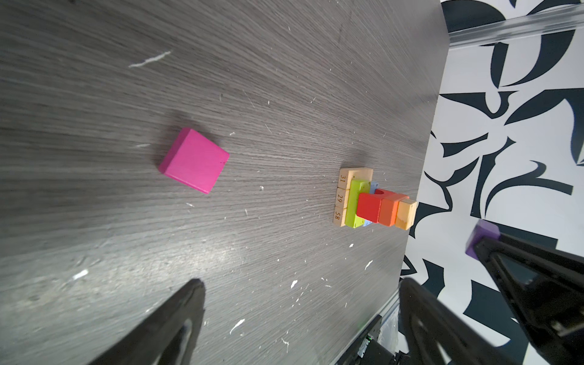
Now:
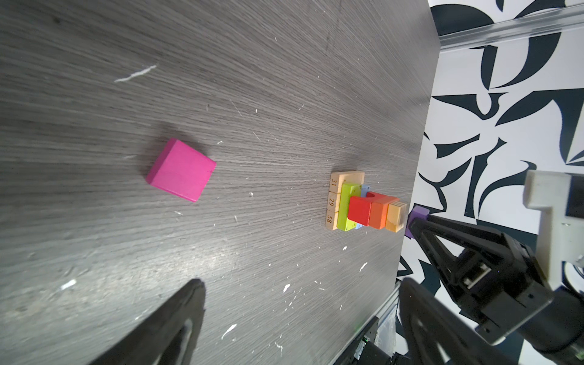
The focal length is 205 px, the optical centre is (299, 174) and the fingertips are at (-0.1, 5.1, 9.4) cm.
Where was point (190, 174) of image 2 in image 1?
[203, 165]
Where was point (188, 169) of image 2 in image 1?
[201, 160]
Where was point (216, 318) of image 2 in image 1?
[225, 313]
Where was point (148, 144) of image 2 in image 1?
[161, 133]
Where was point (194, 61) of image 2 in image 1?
[208, 49]
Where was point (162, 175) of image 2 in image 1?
[175, 165]
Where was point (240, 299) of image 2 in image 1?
[249, 294]
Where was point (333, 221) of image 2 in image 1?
[341, 218]
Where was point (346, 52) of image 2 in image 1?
[358, 45]
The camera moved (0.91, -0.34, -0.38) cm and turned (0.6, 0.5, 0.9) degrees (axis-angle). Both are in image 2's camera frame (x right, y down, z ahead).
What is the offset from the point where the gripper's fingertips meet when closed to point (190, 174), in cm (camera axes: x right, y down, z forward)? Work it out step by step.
In image 1: (203, 165)
Lens distortion: small
With the camera's turn undone = (203, 165) rotated by (-0.6, -0.5, -0.9) degrees = (201, 169)
Parallax in x = 201 − 190 = 11 px
Pixels from centre = 201 − 299 = -98 px
Depth = (focal length × move right − pixels from centre × move ahead) / parallax = (205 × 0.91 − (-98) × (-0.38)) / 11 = (186.55 − 37.24) / 11 = 149.31 / 11 = 13.6 cm
Right of the camera = (x − centre x) × depth / focal length = (190 − 299) × 13.6 / 205 = -7.2 cm
Down from the camera = (y − centre y) × depth / focal length = (174 − 174) × 13.6 / 205 = 0.0 cm
Offset = (right, down, depth) − fingertips = (-7.2, 0.0, 13.6) − (-0.1, 5.1, 9.4) = (-7.1, -5.1, 4.2) cm
Would closing now pinch that exact spot? no
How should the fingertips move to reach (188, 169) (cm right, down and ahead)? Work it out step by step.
In image 1: (201, 160)
Lens distortion: small
With the camera's turn undone = (201, 160) rotated by (-0.6, -0.5, -0.9) degrees = (199, 164)
Parallax in x = 199 − 188 = 11 px
Pixels from centre = 199 − 299 = -100 px
Depth = (focal length × move right − pixels from centre × move ahead) / parallax = (205 × 0.91 − (-100) × (-0.38)) / 11 = (186.55 − 38) / 11 = 148.55 / 11 = 13.5 cm
Right of the camera = (x − centre x) × depth / focal length = (188 − 299) × 13.5 / 205 = -7.3 cm
Down from the camera = (y − centre y) × depth / focal length = (169 − 174) × 13.5 / 205 = -0.3 cm
Offset = (right, down, depth) − fingertips = (-7.3, -0.3, 13.5) − (-0.1, 5.1, 9.4) = (-7.2, -5.4, 4.1) cm
Would closing now pinch that exact spot? no
